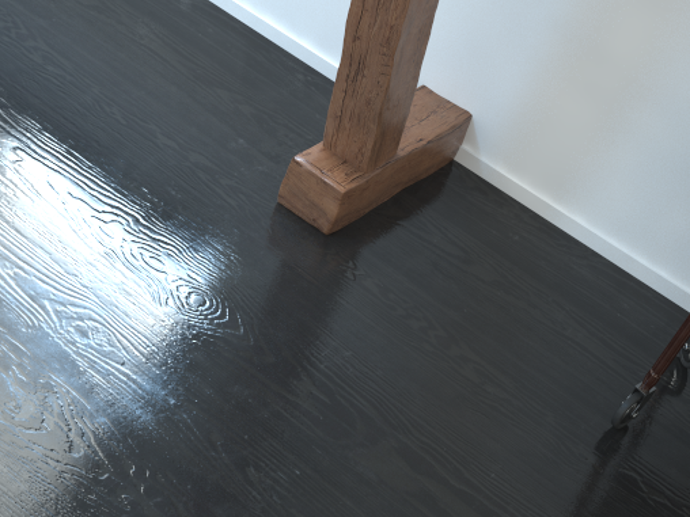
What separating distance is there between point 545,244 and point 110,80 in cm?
128

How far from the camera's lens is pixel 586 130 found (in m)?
3.21

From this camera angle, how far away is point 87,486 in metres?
2.30

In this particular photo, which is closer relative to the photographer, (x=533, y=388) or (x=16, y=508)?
(x=16, y=508)

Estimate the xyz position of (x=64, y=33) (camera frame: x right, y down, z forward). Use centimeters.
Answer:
(-81, -65, 344)

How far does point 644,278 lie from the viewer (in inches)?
129

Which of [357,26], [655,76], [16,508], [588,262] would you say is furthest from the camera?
[588,262]

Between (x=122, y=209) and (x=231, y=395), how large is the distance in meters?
0.62

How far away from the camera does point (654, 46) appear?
3.00 m

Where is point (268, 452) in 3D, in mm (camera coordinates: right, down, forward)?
(-156, 393, 2478)

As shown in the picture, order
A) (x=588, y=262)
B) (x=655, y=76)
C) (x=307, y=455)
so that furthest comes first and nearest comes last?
(x=588, y=262)
(x=655, y=76)
(x=307, y=455)

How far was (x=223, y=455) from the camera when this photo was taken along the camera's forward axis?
8.01ft

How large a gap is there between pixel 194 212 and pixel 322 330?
470 millimetres

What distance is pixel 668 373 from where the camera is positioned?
302 centimetres

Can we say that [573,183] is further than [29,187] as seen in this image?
Yes

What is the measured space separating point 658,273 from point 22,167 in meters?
1.68

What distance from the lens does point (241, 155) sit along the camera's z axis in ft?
10.6

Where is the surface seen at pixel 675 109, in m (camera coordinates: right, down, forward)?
(0.83, -0.38, 3.04)

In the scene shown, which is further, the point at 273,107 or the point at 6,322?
the point at 273,107

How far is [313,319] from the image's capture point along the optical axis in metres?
2.81

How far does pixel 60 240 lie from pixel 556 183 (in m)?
1.37

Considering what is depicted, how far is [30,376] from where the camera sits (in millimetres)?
2454

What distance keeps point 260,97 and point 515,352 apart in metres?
1.10
